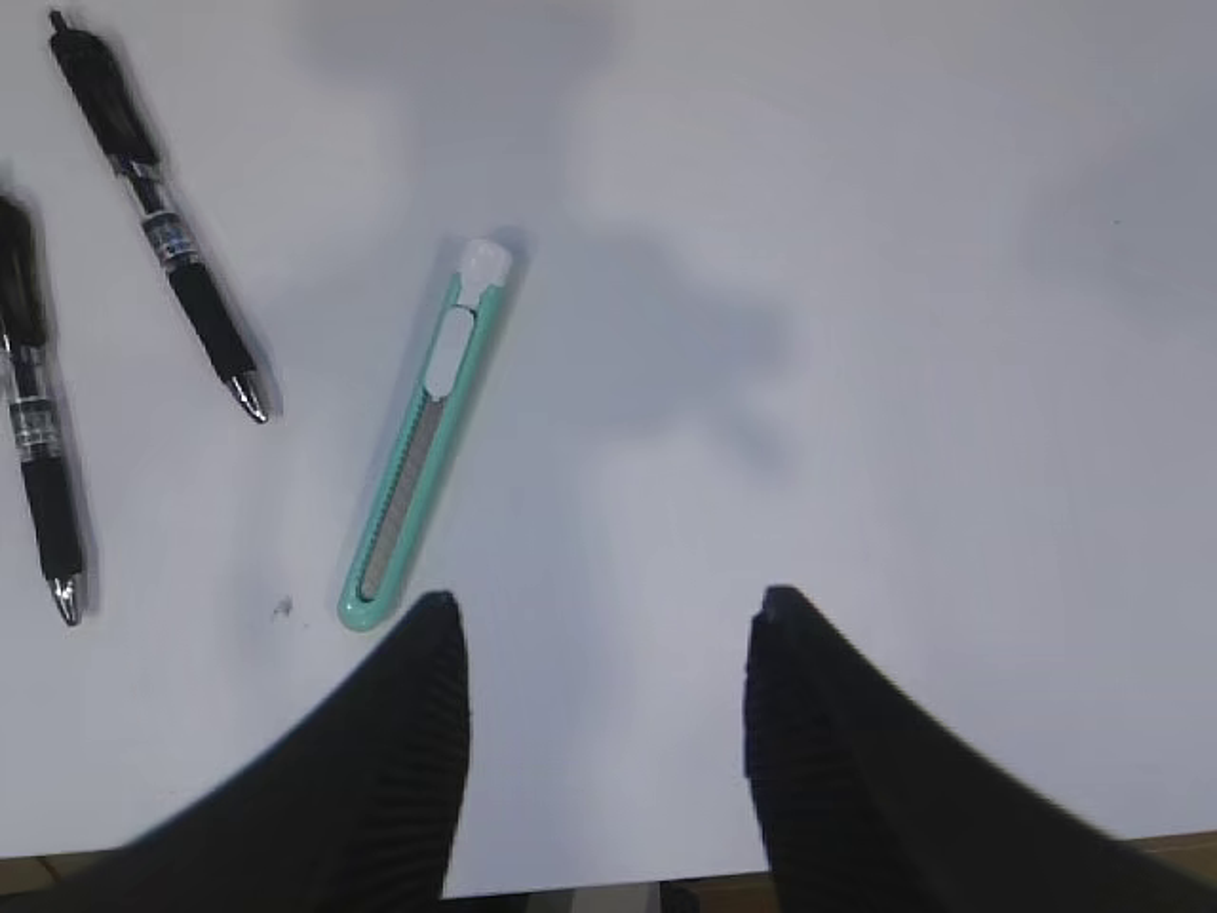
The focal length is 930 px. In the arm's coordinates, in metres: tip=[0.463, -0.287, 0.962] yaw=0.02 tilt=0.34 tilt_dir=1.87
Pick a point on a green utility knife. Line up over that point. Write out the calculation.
Green utility knife: at (411, 480)
Spot straight below the gripper: (646, 445)
Gap right in the image ≈ -0.072 m
Gap up in the image ≈ -0.010 m
Image right, in the arm's axes = (cos(yaw), sin(yaw)) = (cos(0.02), sin(0.02)) = (1.000, 0.020)
Image up, in the arm's axes = (-sin(yaw), cos(yaw)) = (-0.020, 1.000)
Move = gap right · image right + gap up · image up = -0.072 · (1.000, 0.020) + (-0.010) · (-0.020, 1.000) = (-0.072, -0.011) m
Goal = tip + move = (0.463, -0.287) + (-0.072, -0.011) = (0.391, -0.298) m
Distance to move = √((-0.072)² + (-0.011)²) = 0.073 m
Lined up before the move (within 0.02 m)? 0.073 ≥ 0.02, so no
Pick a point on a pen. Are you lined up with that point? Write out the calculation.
Pen: at (86, 61)
Spot straight below the gripper: (646, 445)
Gap right in the image ≈ -0.177 m
Gap up in the image ≈ 0.121 m
Image right, in the arm's axes = (cos(yaw), sin(yaw)) = (cos(0.02), sin(0.02)) = (1.000, 0.020)
Image up, in the arm's axes = (-sin(yaw), cos(yaw)) = (-0.020, 1.000)
Move = gap right · image right + gap up · image up = -0.177 · (1.000, 0.020) + 0.121 · (-0.020, 1.000) = (-0.179, 0.117) m
Goal = tip + move = (0.463, -0.287) + (-0.179, 0.117) = (0.284, -0.170) m
Distance to move = √((-0.179)² + 0.117²) = 0.214 m
Lined up (within 0.02 m)? 0.214 ≥ 0.02, so no
